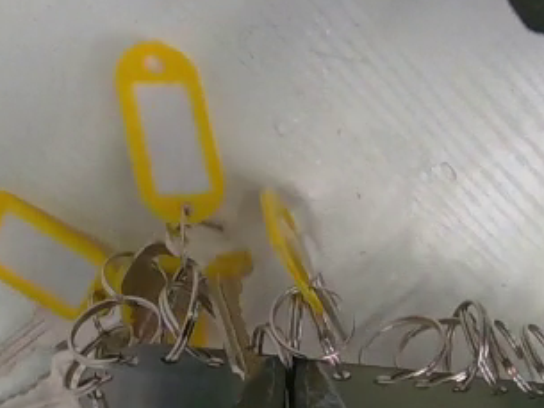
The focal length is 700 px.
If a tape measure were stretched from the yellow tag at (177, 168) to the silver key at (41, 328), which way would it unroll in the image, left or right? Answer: left
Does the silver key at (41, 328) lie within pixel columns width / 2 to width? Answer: no
